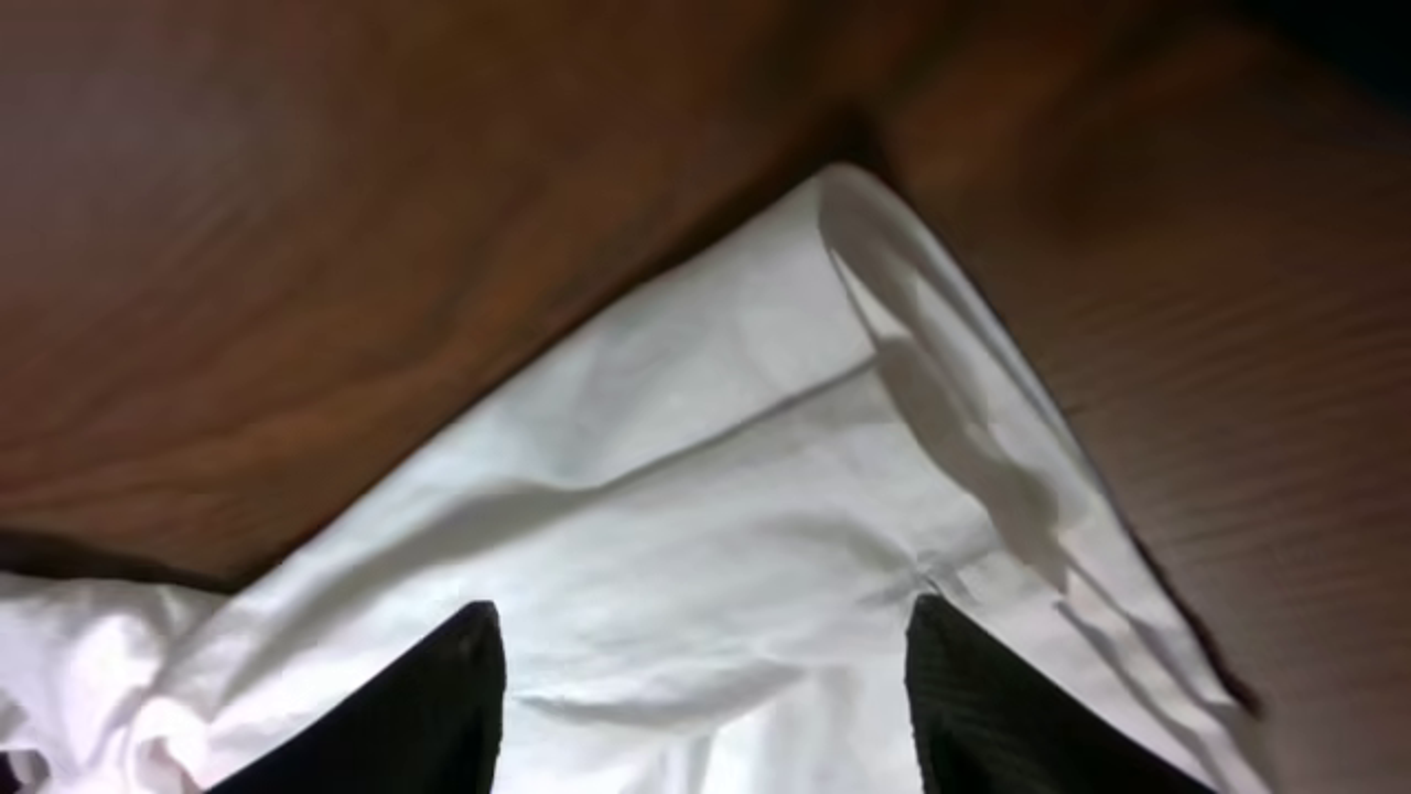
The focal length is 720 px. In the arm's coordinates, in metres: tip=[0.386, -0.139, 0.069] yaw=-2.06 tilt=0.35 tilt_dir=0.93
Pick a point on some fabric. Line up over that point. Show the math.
Fabric: at (777, 459)
Where the gripper would land: (806, 452)
Offset right in the picture ~ -0.006 m
Offset up in the picture ~ -0.003 m
Picture right, in the arm's axes = (cos(yaw), sin(yaw)) = (cos(-2.06), sin(-2.06)) = (-0.470, -0.883)
Picture up, in the arm's axes = (-sin(yaw), cos(yaw)) = (0.883, -0.470)
Move = offset right * picture right + offset up * picture up = -0.006 * (-0.470, -0.883) + (-0.003) * (0.883, -0.470) = (0.000, 0.007) m
New position = tip + move = (0.386, -0.139) + (0.000, 0.007) = (0.386, -0.132) m
Length of the move = sqrt(0.000**2 + 0.007**2) = 0.007 m
Already lined up (within 0.02 m)? 0.007 < 0.02, so yes
